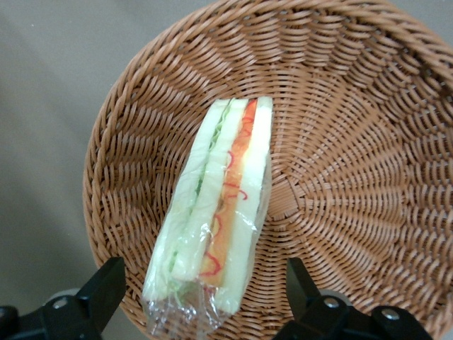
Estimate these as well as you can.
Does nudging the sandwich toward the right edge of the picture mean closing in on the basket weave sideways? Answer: yes
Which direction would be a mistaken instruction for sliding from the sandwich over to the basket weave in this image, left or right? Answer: left
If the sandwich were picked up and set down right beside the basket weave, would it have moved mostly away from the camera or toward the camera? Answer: away from the camera
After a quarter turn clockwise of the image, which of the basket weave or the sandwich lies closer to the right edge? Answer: the basket weave
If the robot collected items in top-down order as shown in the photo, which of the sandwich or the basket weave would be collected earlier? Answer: the basket weave
